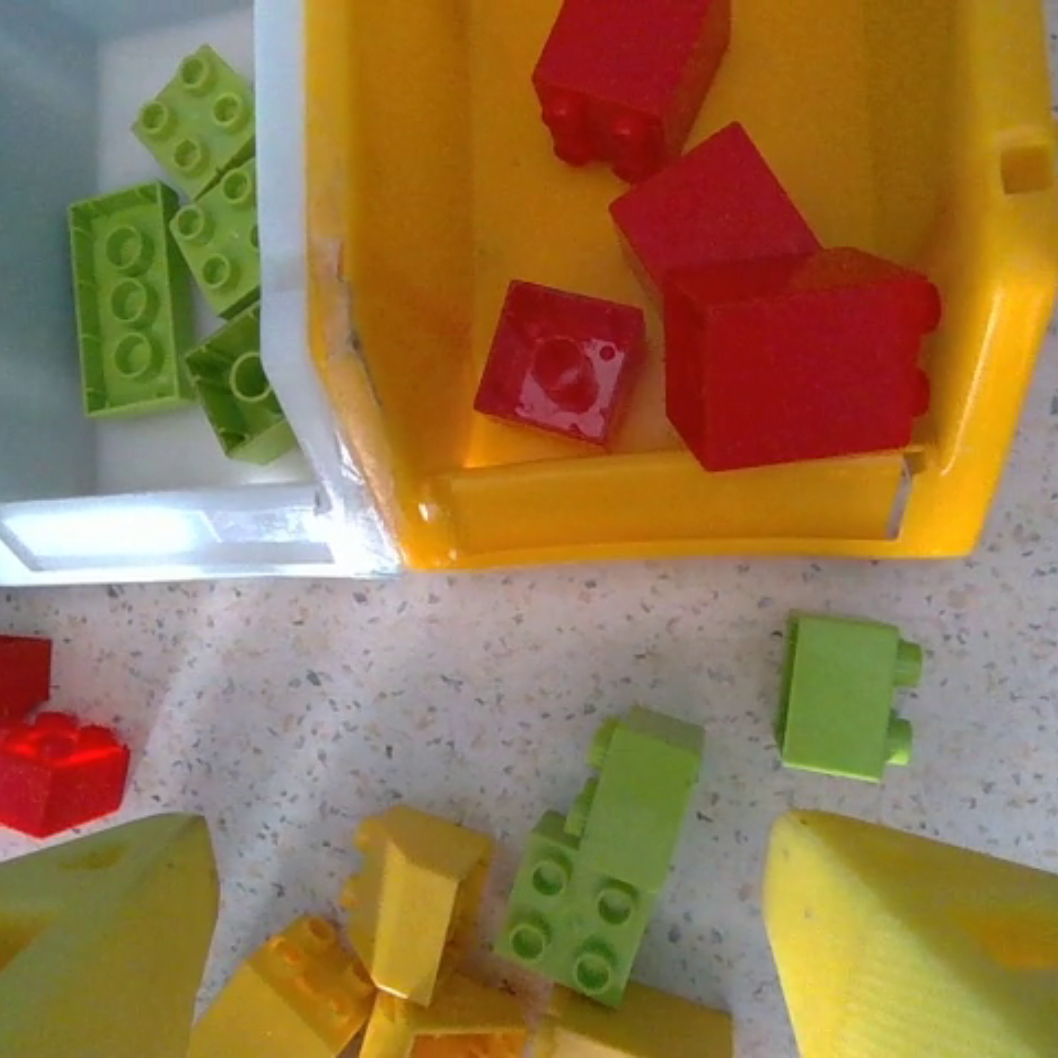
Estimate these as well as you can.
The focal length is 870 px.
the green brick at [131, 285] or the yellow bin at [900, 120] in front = yellow bin
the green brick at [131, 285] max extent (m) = 0.065
